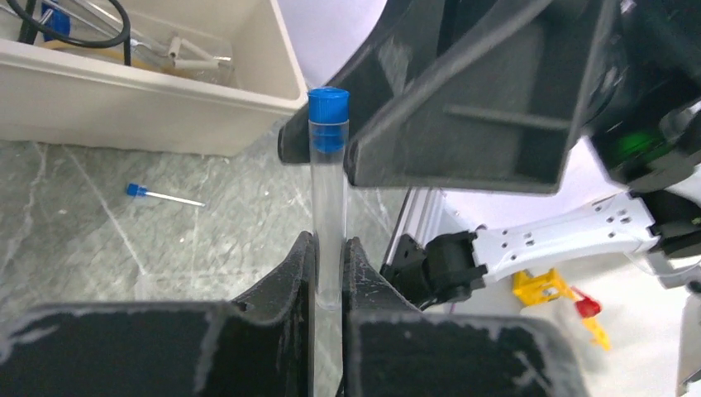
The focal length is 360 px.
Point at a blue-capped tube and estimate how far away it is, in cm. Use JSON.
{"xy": [327, 98], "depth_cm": 10.4}
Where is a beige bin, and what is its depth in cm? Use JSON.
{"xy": [83, 101], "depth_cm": 29.0}
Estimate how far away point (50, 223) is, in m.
0.320
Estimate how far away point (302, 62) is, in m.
0.696
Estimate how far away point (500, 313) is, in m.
0.732
